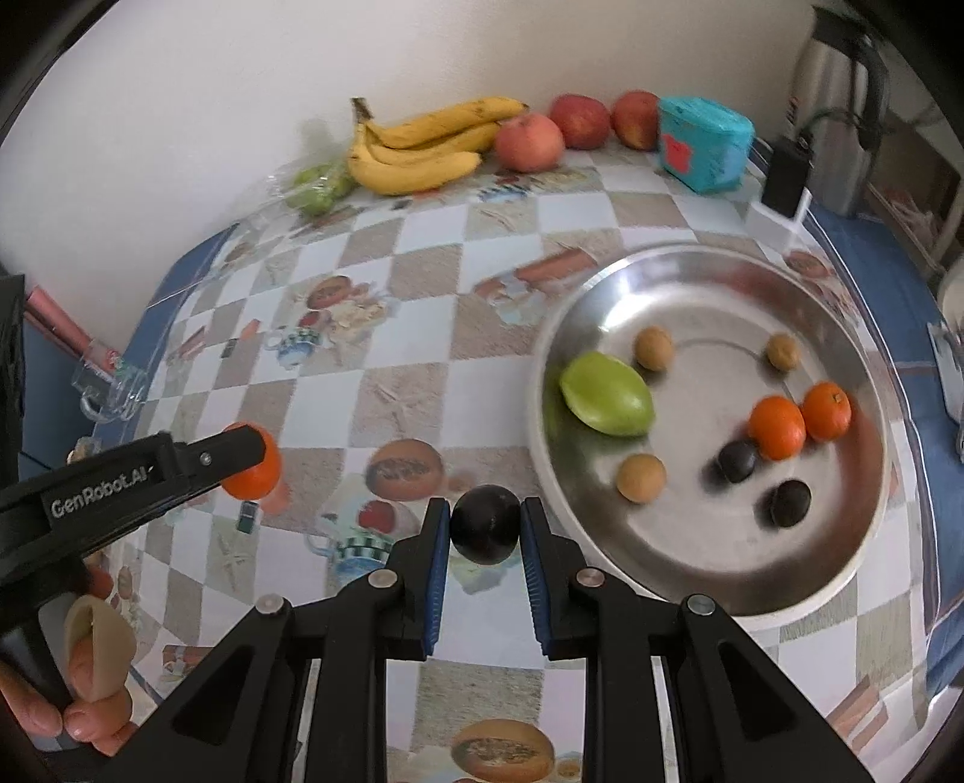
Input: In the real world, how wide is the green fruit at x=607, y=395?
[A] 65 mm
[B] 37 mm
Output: B
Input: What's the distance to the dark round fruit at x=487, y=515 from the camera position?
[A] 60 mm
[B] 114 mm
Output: B
